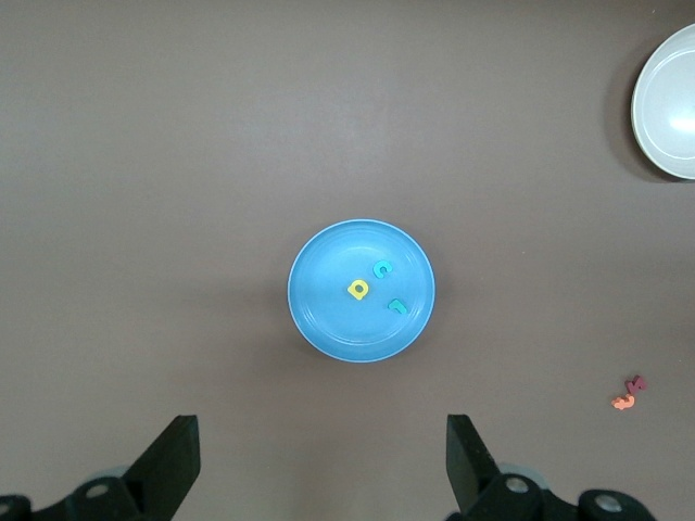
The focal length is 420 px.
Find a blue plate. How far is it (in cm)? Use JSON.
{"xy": [361, 287], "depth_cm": 58.0}
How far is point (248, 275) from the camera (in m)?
0.584
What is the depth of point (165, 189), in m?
0.562
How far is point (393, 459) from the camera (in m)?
0.633
